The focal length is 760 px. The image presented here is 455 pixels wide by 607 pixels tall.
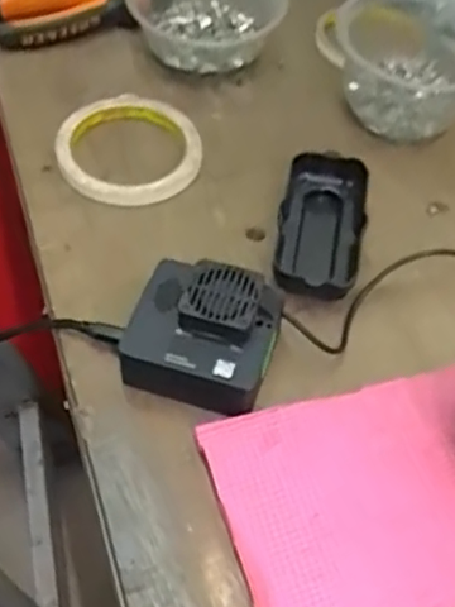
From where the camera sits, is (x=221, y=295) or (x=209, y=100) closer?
(x=221, y=295)

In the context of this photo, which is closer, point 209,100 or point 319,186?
point 319,186

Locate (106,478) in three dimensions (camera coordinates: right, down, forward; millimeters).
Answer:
(-64, 93, 397)

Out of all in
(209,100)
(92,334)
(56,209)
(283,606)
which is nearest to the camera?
(283,606)

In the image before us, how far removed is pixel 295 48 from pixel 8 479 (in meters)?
0.77

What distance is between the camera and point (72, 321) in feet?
1.45

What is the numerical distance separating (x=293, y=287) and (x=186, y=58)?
0.22m

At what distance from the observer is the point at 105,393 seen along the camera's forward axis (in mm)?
428

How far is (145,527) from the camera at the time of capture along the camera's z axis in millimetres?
378

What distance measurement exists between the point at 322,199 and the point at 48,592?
59.4 centimetres

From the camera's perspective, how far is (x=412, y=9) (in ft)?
2.08

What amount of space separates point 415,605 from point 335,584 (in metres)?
0.04

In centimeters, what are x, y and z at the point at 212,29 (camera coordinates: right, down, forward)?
(-1.1, -20.2, 60.4)

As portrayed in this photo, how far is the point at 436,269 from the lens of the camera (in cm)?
48.4

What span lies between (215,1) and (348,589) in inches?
17.87

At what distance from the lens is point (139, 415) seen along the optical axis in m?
0.42

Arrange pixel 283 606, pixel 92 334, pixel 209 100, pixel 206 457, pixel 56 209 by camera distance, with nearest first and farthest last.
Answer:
pixel 283 606 < pixel 206 457 < pixel 92 334 < pixel 56 209 < pixel 209 100

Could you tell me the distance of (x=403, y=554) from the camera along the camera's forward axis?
0.37m

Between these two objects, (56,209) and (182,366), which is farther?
(56,209)

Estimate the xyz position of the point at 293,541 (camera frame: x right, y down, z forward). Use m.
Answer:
(0.033, 0.118, 0.369)

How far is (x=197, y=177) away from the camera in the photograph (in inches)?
20.63

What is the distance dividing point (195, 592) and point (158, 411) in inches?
4.19

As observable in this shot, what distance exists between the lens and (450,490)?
0.39 metres
